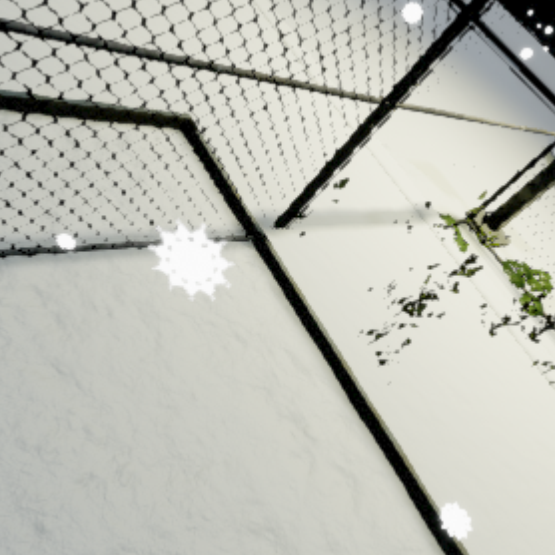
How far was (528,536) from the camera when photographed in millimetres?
4378

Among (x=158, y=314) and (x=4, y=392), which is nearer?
(x=4, y=392)

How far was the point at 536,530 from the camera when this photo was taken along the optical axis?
14.7 feet

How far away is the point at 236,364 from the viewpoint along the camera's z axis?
3937 mm

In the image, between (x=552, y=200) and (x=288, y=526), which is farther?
(x=552, y=200)

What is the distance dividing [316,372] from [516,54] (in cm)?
1576

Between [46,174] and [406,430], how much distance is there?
9.37ft

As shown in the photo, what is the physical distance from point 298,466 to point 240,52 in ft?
14.9

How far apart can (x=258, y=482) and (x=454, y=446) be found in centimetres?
166

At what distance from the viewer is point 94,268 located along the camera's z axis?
12.2 feet

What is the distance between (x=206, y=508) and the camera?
3208 mm

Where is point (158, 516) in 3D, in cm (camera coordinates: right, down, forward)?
(-57, 111, 302)

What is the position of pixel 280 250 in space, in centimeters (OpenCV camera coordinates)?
(1, -21, 473)

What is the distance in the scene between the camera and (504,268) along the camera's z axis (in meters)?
7.33

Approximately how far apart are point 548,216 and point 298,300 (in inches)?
282

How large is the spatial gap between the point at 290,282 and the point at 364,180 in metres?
2.19

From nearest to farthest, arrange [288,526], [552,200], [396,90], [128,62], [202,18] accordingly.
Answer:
[288,526]
[396,90]
[128,62]
[202,18]
[552,200]

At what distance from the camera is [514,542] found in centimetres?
424

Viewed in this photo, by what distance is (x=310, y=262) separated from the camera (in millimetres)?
4886

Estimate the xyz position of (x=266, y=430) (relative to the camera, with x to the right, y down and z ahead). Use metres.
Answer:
(-0.08, 0.88, 3.76)

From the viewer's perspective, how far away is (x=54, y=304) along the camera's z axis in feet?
11.1

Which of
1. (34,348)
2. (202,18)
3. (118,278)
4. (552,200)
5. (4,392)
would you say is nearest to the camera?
(4,392)

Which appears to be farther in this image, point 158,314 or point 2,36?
point 2,36
